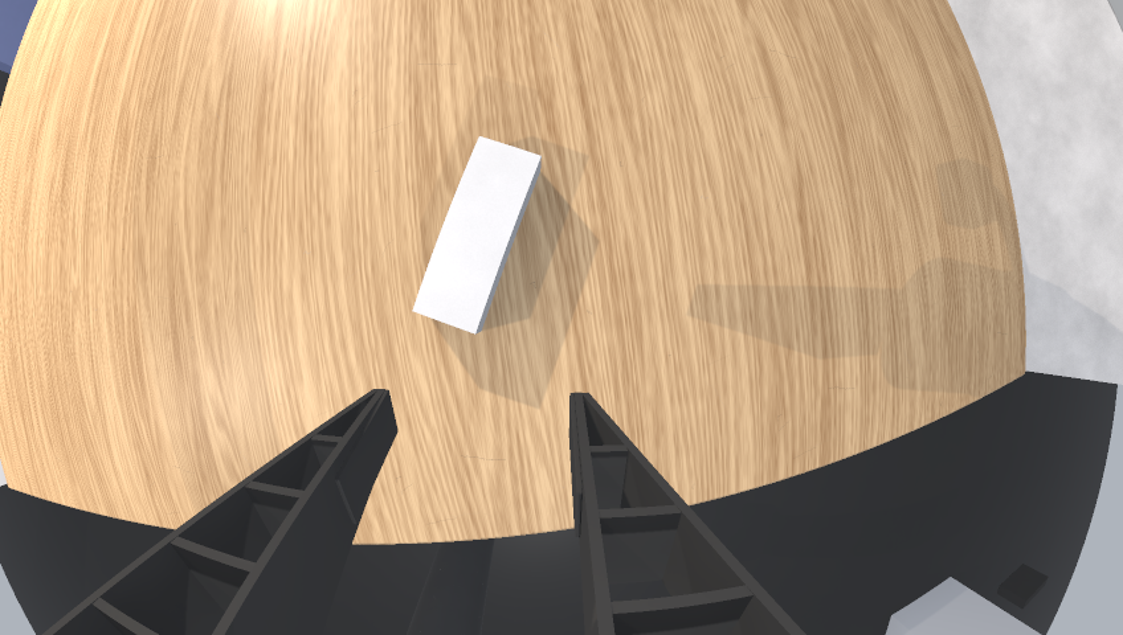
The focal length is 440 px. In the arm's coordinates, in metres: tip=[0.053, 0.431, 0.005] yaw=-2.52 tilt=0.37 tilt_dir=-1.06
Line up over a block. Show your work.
Block: pixel (478, 234)
Spot straight below the gripper: (505, 360)
Gap right in the picture ≈ -0.009 m
Gap up in the picture ≈ 0.057 m
Picture right, in the arm's axes = (cos(yaw), sin(yaw)) = (cos(-2.52), sin(-2.52)) = (-0.813, -0.582)
Picture up, in the arm's axes = (-sin(yaw), cos(yaw)) = (0.582, -0.813)
Move = gap right × picture right + gap up × picture up = -0.009 × (-0.813, -0.582) + 0.057 × (0.582, -0.813) = (0.040, -0.041) m
Goal = tip + move = (0.053, 0.431) + (0.040, -0.041) = (0.093, 0.390) m
Length of the move = √(0.040² + (-0.041)²) = 0.057 m
Lined up before the move (within 0.02 m)? 0.057 ≥ 0.02, so no
